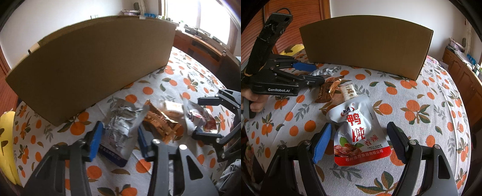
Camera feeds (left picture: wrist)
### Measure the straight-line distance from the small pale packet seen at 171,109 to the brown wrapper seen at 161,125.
~3.4 cm

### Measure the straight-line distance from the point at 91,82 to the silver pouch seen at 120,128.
~7.0 cm

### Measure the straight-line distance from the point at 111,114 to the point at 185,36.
~137.8 cm

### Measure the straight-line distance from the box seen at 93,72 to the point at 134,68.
~7.6 cm

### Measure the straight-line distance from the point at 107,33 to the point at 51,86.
~8.5 cm

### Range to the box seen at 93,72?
~10.9 cm

